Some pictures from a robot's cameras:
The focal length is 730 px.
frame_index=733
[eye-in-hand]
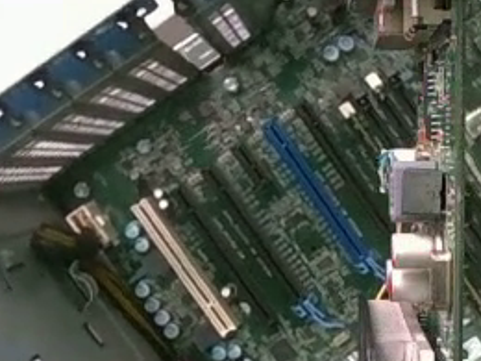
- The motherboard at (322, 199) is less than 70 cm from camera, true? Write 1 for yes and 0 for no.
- 1
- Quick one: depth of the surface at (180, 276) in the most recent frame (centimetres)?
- 39.8 cm
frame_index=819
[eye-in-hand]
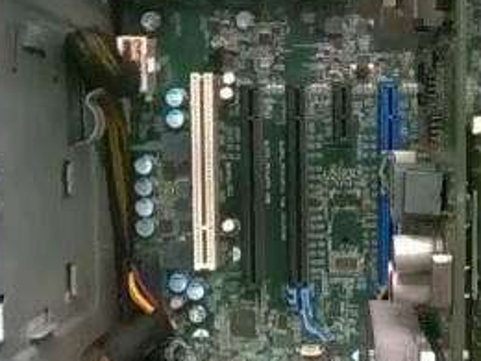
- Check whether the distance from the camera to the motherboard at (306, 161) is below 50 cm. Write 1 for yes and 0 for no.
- 1
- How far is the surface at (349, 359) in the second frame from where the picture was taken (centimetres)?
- 32.8 cm
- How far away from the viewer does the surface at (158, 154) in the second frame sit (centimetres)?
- 33.6 cm
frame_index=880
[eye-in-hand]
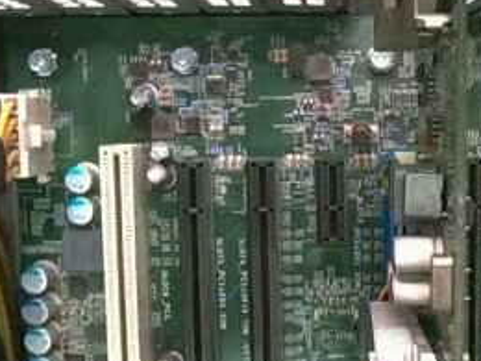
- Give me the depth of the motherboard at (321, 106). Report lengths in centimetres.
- 21.9 cm
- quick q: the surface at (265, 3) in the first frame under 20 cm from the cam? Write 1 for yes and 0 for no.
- 0
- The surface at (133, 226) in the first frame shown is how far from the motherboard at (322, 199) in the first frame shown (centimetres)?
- 10.3 cm
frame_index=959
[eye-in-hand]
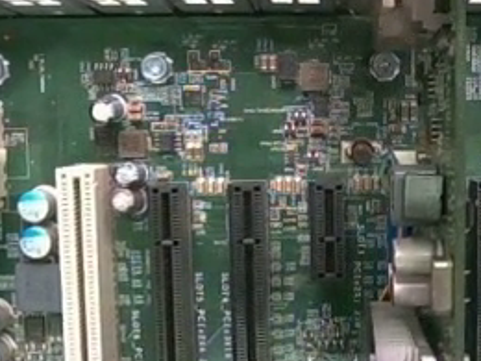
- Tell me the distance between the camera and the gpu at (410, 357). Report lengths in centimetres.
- 12.5 cm
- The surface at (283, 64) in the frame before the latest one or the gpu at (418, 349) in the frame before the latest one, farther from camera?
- the surface at (283, 64) in the frame before the latest one
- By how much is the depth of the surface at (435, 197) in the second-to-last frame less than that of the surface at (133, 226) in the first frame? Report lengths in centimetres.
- 27.3 cm
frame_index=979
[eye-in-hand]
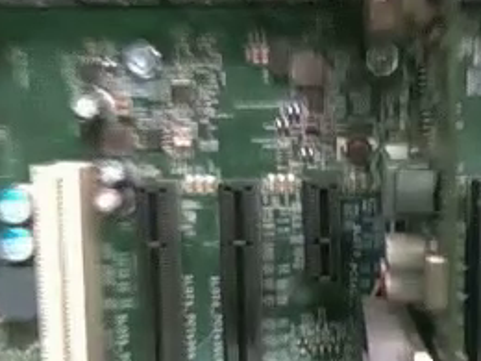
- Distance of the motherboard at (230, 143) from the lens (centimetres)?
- 18.4 cm
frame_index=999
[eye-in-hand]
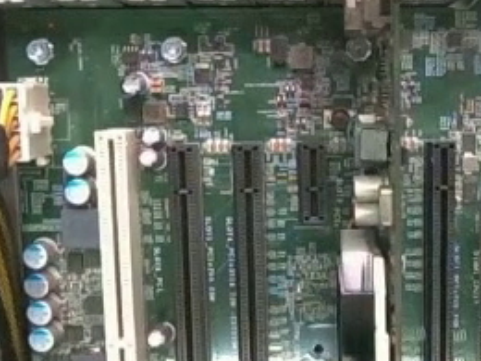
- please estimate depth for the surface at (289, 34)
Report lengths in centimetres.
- 23.3 cm
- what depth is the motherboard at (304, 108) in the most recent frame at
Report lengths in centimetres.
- 23.4 cm
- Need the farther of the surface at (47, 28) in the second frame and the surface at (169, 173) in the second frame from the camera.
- the surface at (169, 173) in the second frame
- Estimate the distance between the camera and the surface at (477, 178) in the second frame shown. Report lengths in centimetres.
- 31.8 cm
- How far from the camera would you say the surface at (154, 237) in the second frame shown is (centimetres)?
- 33.7 cm
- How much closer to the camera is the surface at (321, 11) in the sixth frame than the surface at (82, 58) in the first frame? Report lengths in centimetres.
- 7.1 cm
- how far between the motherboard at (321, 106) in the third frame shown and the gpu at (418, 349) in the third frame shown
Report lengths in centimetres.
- 10.4 cm
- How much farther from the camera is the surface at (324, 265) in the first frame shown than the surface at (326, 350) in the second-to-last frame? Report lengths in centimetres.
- 21.7 cm
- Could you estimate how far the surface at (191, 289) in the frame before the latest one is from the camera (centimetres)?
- 18.7 cm
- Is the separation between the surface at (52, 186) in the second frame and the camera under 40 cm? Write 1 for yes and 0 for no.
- 1
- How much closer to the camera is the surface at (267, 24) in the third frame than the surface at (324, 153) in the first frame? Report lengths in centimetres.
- 17.8 cm
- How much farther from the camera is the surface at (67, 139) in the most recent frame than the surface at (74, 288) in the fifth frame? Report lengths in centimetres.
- 6.3 cm
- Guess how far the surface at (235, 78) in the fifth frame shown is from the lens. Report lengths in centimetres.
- 18.2 cm
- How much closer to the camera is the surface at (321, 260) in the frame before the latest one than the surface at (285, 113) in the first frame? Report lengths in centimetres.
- 22.4 cm
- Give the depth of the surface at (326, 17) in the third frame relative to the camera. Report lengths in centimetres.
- 21.7 cm
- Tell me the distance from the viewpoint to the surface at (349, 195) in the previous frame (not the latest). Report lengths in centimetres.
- 18.1 cm
